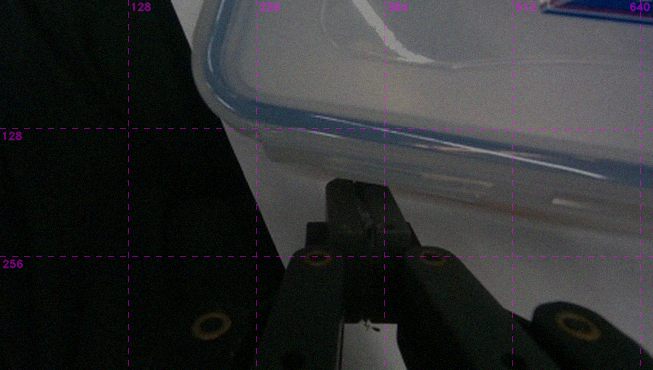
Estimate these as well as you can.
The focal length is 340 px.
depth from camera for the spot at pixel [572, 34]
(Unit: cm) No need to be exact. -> Approx. 16 cm.
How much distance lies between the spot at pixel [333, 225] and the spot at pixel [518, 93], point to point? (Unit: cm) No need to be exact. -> Approx. 12 cm.
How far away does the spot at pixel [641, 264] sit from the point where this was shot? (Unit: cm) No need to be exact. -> Approx. 14 cm.
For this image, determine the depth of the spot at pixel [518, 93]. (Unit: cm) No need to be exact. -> Approx. 15 cm.
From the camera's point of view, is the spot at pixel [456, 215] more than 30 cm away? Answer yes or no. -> No.
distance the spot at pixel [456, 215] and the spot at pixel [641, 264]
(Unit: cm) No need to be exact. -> Approx. 8 cm.
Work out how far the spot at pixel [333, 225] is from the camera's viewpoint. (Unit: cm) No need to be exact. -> Approx. 8 cm.
